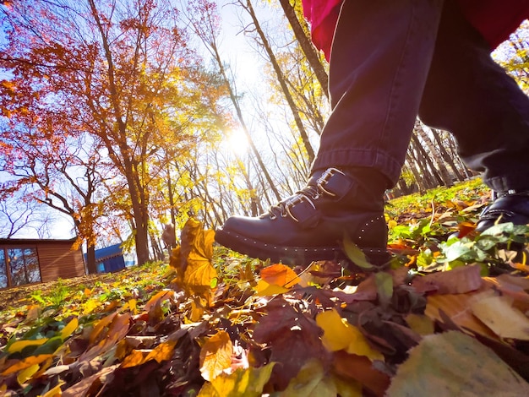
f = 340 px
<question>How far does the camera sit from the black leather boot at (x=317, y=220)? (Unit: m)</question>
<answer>0.538m from the camera.</answer>
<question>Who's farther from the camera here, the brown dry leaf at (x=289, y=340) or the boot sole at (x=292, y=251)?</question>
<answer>the boot sole</answer>
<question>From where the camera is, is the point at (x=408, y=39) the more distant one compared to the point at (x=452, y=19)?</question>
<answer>no</answer>
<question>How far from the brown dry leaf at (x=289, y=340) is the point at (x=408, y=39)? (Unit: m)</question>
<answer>~0.494m</answer>
